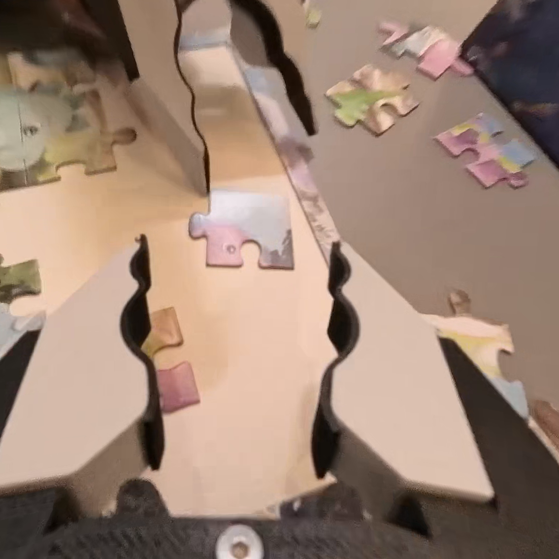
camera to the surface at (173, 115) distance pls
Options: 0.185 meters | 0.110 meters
0.185 meters
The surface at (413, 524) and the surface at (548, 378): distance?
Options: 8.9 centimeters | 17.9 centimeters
17.9 centimeters
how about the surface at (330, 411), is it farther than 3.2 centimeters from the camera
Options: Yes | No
Yes
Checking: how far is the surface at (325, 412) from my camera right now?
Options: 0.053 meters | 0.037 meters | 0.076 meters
0.076 meters
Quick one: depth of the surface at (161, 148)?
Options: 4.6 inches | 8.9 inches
8.9 inches
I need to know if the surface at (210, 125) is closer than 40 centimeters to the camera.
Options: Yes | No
Yes
